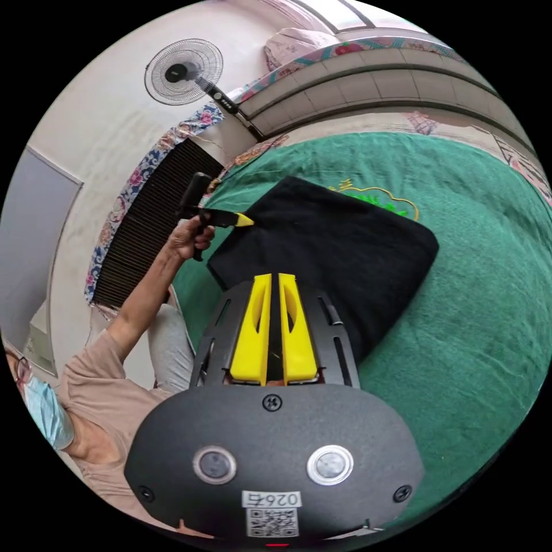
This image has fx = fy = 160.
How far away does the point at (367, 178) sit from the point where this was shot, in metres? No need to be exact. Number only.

0.33

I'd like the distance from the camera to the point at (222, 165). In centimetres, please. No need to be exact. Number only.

124

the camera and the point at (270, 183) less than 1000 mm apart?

yes

